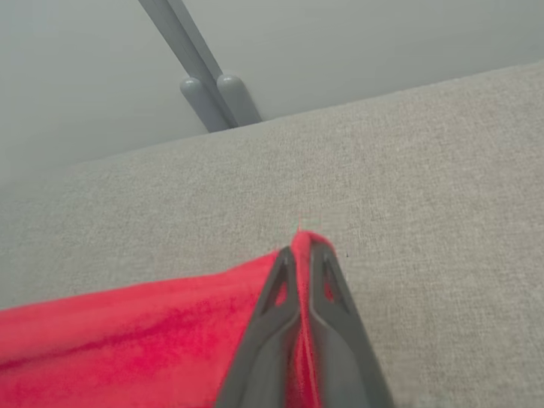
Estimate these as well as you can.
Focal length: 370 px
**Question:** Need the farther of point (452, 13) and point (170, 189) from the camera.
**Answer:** Point (452, 13)

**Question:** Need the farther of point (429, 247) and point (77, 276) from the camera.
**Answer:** Point (77, 276)

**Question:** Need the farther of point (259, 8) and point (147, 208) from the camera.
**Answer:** Point (259, 8)

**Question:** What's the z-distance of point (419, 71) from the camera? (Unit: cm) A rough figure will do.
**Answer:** 51 centimetres

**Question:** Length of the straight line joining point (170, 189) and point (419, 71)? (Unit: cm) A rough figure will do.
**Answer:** 40 centimetres

